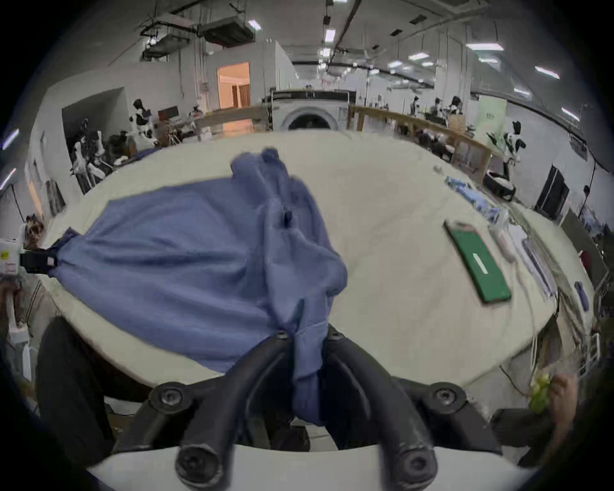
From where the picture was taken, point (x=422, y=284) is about 7 in away.
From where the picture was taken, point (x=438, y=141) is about 109 in away.
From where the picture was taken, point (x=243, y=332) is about 5 in away.
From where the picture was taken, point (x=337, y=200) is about 12 in away.
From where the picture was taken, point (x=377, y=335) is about 5 in away.
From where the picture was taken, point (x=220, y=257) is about 6 in away.
